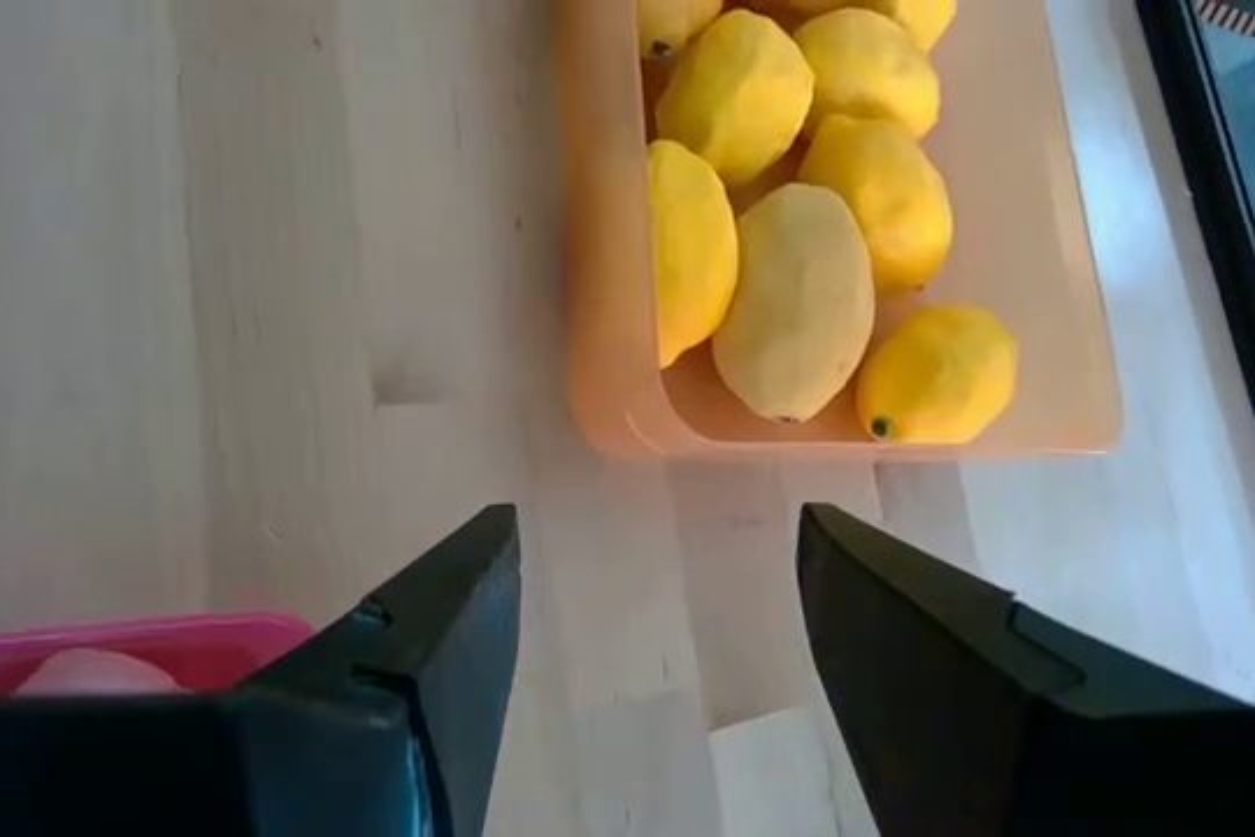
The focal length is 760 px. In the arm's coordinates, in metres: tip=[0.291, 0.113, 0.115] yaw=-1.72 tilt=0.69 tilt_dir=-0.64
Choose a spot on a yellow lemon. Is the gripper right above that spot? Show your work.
Yellow lemon: at (737, 96)
Where the gripper would land: (465, 572)
Gap right in the picture ≈ 0.075 m
Gap up in the picture ≈ 0.154 m
Picture right, in the arm's axes = (cos(yaw), sin(yaw)) = (cos(-1.72), sin(-1.72)) = (-0.149, -0.989)
Picture up, in the arm's axes = (-sin(yaw), cos(yaw)) = (0.989, -0.149)
Move = gap right × picture right + gap up × picture up = 0.075 × (-0.149, -0.989) + 0.154 × (0.989, -0.149) = (0.141, -0.097) m
Goal = tip + move = (0.291, 0.113) + (0.141, -0.097) = (0.432, 0.016) m
Distance to move = √(0.141² + (-0.097)²) = 0.171 m
Lined up (within 0.02 m)? 0.171 ≥ 0.02, so no
